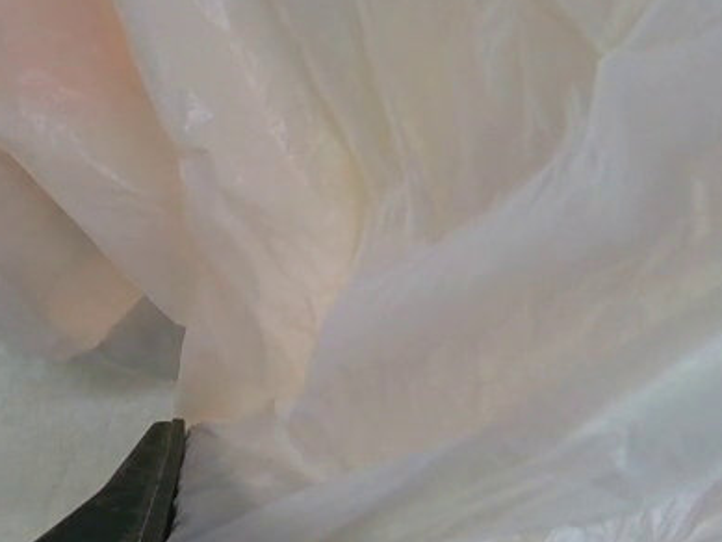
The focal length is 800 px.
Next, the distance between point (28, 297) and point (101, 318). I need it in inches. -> 1.0
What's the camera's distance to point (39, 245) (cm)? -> 23.9
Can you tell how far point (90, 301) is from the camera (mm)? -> 256
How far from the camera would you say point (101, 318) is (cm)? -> 26.1
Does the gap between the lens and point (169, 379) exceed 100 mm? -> yes
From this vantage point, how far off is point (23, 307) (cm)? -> 24.6
